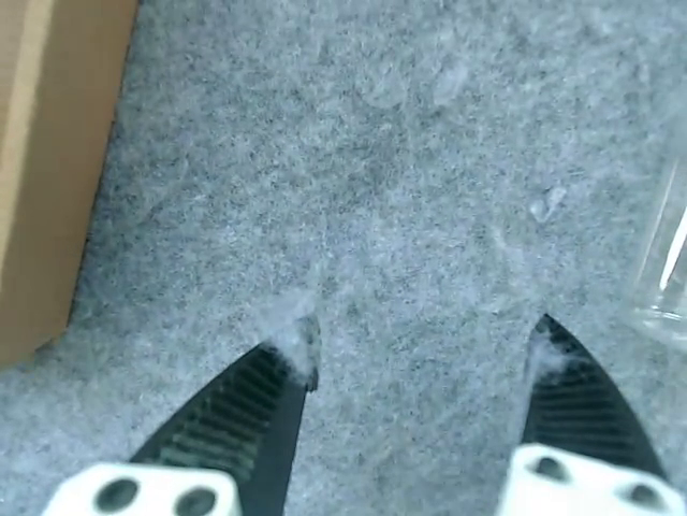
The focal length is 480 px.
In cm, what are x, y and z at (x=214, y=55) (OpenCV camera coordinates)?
(-3.8, -6.0, 14.4)

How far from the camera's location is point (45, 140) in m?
0.118

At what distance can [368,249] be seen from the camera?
152 mm

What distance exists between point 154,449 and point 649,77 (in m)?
0.155

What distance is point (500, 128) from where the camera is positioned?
14.2 centimetres

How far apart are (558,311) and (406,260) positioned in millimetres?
50

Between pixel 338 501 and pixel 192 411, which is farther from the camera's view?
pixel 338 501

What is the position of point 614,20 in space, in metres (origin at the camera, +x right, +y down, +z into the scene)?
(0.075, -0.066, 0.134)

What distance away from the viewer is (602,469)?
0.233 ft

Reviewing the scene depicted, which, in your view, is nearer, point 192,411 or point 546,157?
point 192,411

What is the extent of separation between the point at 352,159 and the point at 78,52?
7.6cm

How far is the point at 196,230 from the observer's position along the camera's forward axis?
0.155m

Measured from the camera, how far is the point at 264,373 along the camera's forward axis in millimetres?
107

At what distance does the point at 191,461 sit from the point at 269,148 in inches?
3.75

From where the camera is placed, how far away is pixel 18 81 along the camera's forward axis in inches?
4.25

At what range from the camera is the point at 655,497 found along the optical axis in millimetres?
67

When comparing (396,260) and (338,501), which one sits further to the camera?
(338,501)

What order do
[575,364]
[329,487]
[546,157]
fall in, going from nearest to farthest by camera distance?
[575,364] → [546,157] → [329,487]

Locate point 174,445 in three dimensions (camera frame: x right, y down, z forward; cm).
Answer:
(-2.9, 3.2, 8.3)

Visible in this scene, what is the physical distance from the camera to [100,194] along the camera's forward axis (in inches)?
6.09

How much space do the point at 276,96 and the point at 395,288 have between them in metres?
0.069

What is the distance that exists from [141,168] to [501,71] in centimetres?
11.2

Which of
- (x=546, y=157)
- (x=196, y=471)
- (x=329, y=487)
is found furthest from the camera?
(x=329, y=487)
